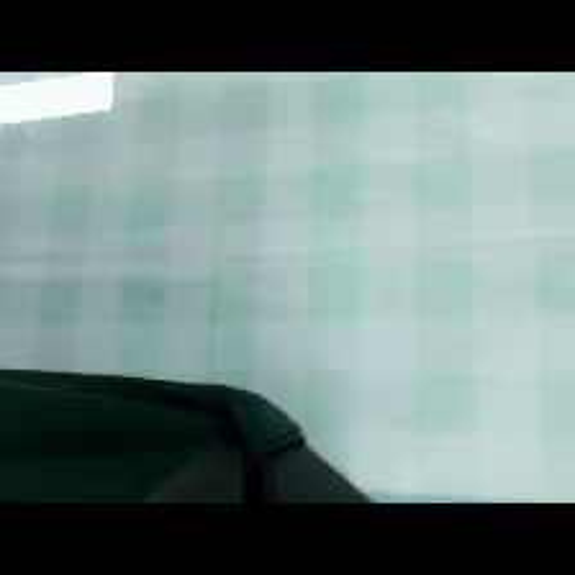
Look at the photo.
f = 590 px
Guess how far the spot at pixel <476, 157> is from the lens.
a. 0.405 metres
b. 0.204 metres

a

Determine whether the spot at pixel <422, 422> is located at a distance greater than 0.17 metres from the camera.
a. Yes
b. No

a

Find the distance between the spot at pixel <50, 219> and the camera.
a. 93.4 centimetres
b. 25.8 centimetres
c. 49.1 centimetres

c

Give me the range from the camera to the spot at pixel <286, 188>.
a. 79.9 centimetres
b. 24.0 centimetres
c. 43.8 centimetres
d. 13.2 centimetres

c

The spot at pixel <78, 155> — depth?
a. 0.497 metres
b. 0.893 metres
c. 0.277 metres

a

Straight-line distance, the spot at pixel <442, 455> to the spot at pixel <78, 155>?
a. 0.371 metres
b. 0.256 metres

a

